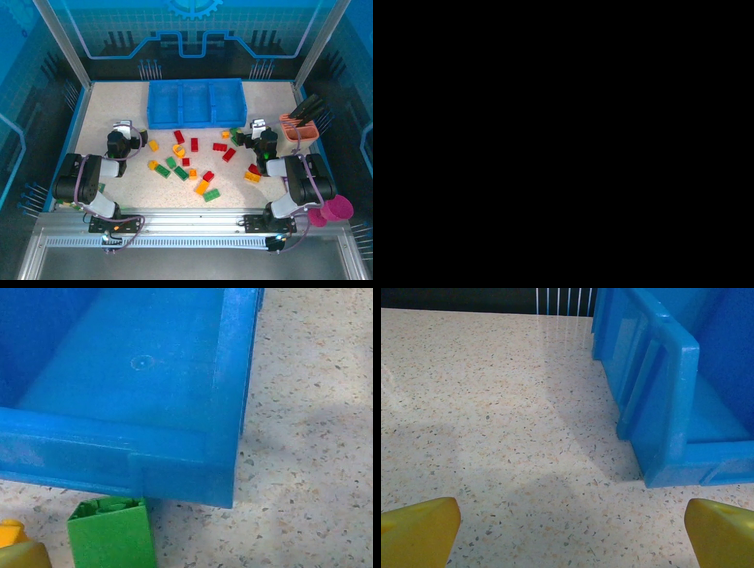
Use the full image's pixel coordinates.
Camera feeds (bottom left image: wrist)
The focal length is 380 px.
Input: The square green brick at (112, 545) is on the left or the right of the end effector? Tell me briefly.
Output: Left, judging by the image.
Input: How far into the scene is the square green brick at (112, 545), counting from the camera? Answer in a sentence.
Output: Its depth is about 15.2 centimeters.
